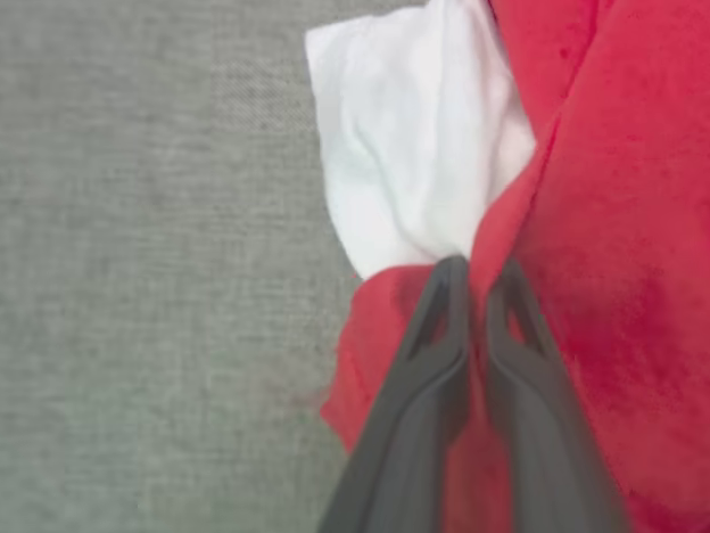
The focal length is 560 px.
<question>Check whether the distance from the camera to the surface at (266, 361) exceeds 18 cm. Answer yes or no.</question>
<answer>No</answer>
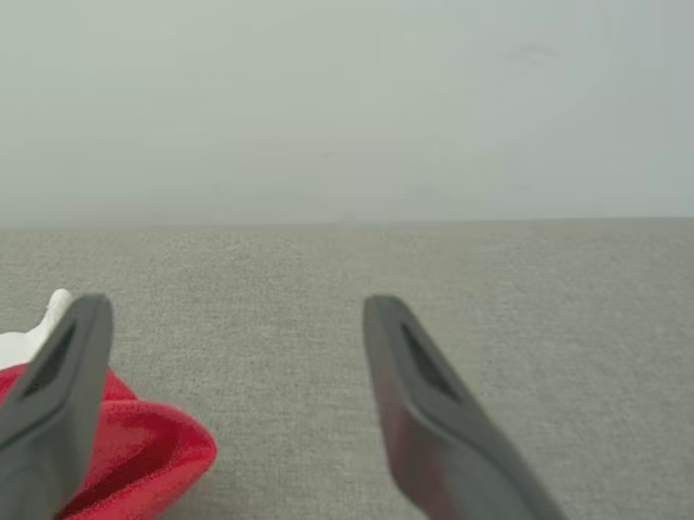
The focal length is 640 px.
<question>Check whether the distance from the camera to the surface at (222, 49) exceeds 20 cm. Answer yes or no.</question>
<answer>Yes</answer>
